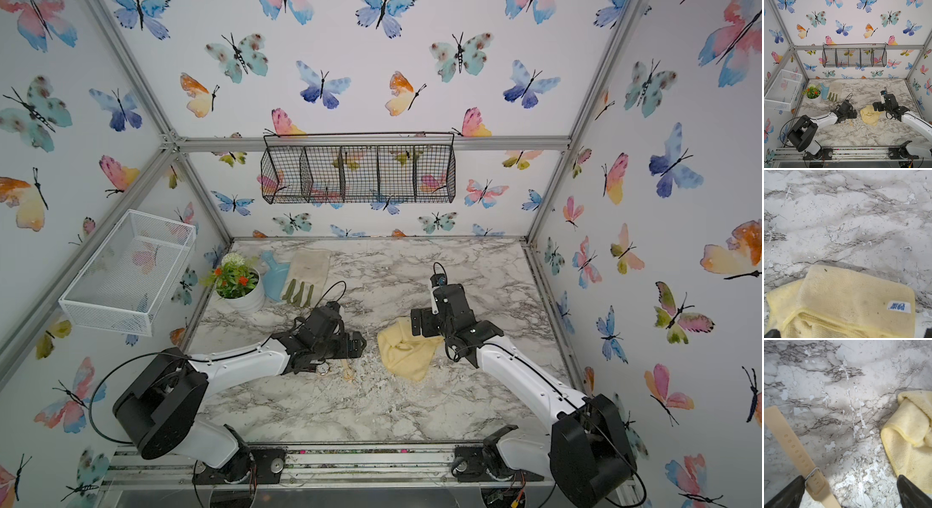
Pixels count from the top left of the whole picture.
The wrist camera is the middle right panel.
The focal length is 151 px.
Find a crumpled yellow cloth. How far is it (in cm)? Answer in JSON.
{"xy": [841, 317], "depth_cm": 18.4}
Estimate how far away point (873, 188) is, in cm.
28.3
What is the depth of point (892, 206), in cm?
26.6
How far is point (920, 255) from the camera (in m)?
0.234
